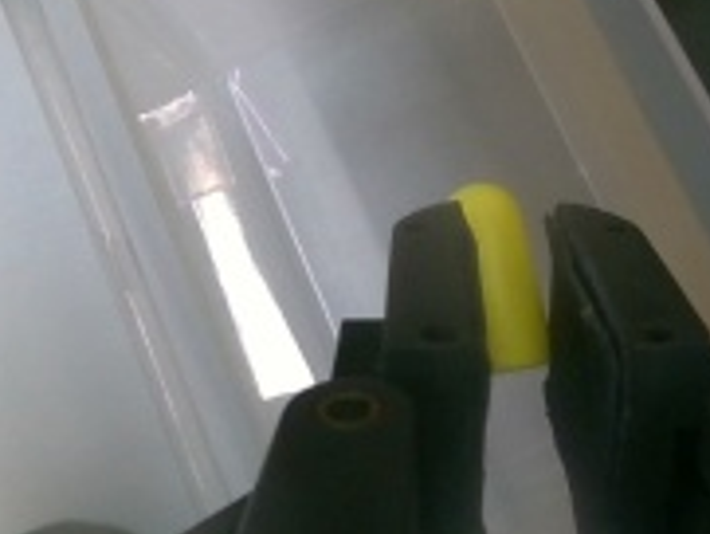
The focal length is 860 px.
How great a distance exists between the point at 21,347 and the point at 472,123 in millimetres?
123

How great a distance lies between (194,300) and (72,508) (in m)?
0.056

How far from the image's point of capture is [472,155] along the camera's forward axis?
20.9 cm

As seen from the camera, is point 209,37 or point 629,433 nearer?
point 629,433

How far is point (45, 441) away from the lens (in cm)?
21.3

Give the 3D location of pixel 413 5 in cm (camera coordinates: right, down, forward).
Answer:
(1.6, -6.7, 21.6)

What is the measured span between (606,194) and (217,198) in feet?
0.312

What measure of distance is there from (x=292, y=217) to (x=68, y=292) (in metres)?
0.058

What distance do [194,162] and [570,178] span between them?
9.4 centimetres

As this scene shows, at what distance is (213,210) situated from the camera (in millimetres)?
216

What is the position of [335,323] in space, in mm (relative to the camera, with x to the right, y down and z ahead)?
(-4, 13, 208)

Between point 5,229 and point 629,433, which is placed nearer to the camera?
point 629,433

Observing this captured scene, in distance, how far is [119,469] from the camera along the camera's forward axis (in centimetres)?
21.0

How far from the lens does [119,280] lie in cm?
21.6

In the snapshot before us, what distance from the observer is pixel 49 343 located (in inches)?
8.51

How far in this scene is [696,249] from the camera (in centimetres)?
17.5

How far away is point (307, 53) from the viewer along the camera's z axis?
0.717 feet

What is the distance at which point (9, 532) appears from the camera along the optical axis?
0.693 ft

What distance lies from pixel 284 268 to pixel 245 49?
0.058 meters

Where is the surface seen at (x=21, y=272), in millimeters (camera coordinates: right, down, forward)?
(-82, 1, 219)
